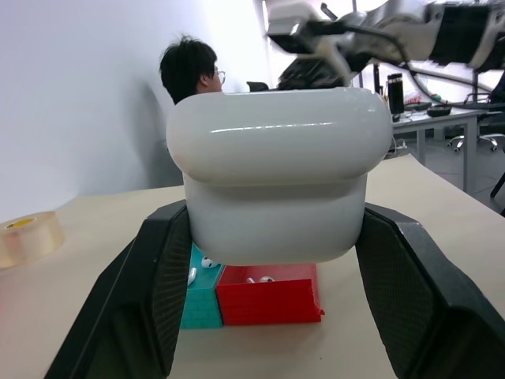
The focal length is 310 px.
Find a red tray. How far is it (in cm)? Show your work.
Pixel: (288, 300)
Edge pixels: (218, 296), (318, 293)
Apparent size = √((318 - 218)² + (296 - 293)²) = 100 px
Real size ≈ 7.9 cm
Depth = focal length · real size / apparent size = 310 · 7.9 / 100 = 24.5 cm
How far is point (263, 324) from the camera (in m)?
0.258
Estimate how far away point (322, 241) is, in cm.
8.5
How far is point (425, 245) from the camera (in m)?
0.068
